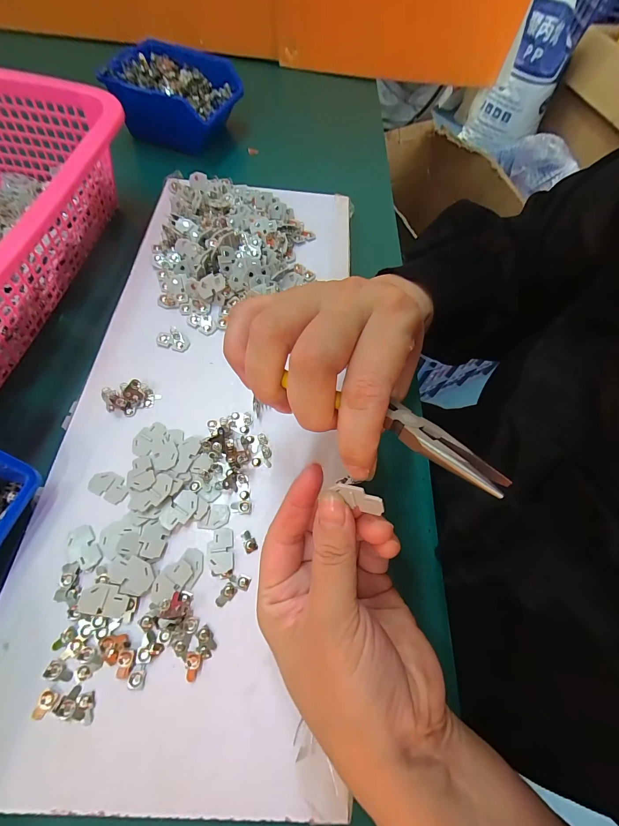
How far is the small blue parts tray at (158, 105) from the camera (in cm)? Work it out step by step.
Endpoints: (97, 73), (232, 110)
Physical span ≈ 18.0 cm
Span in pixels = sqrt((232 - 97)^2 + (110 - 73)^2) = 140 px
Focal length ≈ 340 px
Distance from the camera = focal length * physical span / span in pixels = 340 * 18.0 / 140 = 43.7 cm
